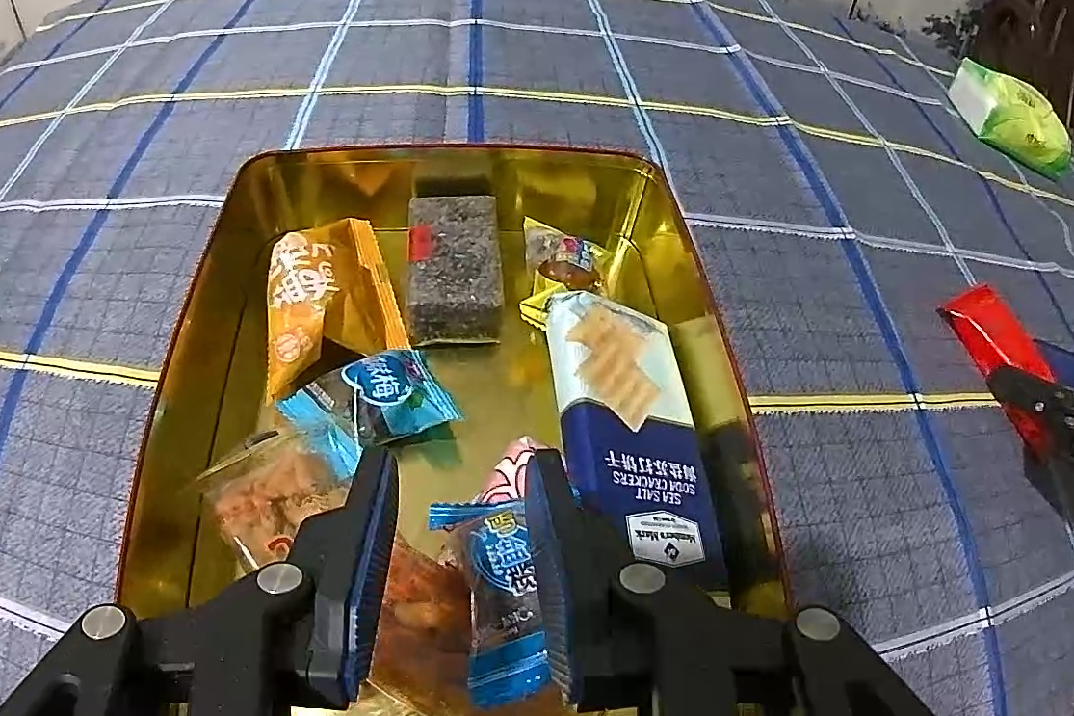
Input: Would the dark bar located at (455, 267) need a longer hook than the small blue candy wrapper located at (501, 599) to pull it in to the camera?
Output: yes
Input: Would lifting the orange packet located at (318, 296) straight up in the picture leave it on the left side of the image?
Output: yes
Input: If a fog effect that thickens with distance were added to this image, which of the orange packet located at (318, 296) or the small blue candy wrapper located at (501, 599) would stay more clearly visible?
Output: the small blue candy wrapper
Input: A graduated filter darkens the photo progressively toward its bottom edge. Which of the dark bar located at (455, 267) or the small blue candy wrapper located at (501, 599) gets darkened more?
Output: the small blue candy wrapper
